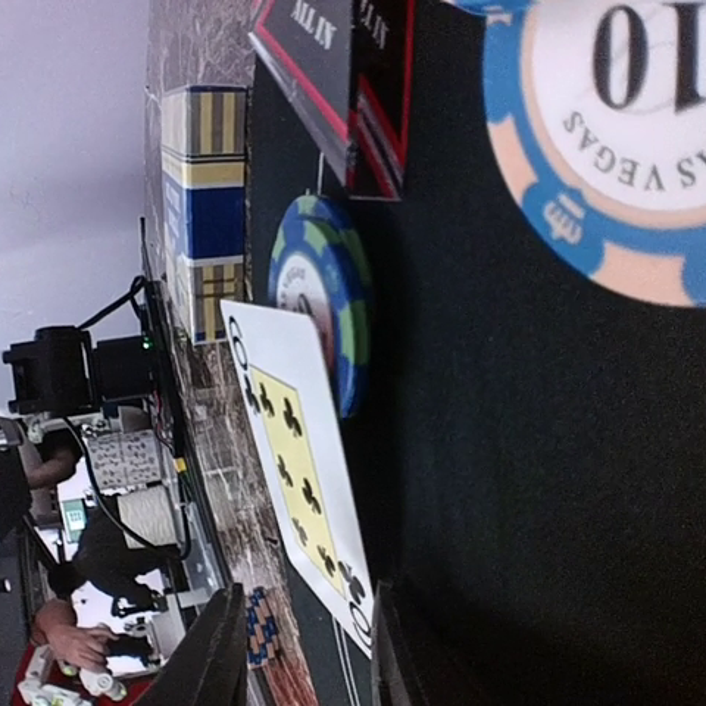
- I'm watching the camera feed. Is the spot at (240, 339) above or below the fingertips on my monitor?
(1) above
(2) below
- 1
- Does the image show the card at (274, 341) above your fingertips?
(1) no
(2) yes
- 2
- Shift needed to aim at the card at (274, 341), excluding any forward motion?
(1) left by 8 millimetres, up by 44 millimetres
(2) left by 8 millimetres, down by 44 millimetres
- 1
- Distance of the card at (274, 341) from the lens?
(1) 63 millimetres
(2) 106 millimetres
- 2
